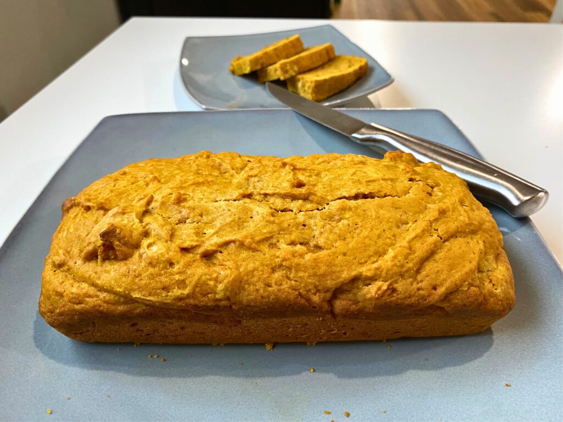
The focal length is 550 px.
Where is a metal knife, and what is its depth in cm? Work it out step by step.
Pixel: (428, 151)
Edges: (265, 84), (542, 204)
Size in pixels = √((542 − 265)² + (204 − 84)²) = 302 px
Real size ≈ 20.9 cm
Depth = focal length × real size / size in pixels = 550 × 20.9 / 302 = 38.1 cm
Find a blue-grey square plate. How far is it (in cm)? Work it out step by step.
Pixel: (247, 89)
Edges: (180, 72), (380, 65)
Size in pixels = √((380 − 180)² + (72 − 65)²) = 200 px
Real size ≈ 19.8 cm
Depth = focal length × real size / size in pixels = 550 × 19.8 / 200 = 54.5 cm
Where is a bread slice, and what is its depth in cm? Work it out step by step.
Pixel: (328, 77)
Edges: (291, 91), (367, 64)
Size in pixels = √((367 − 291)² + (91 − 64)²) = 81 px
Real size ≈ 7.4 cm
Depth = focal length × real size / size in pixels = 550 × 7.4 / 81 = 50.2 cm
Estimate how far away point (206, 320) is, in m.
0.31
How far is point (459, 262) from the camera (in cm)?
30.4
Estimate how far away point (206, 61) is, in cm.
56.3
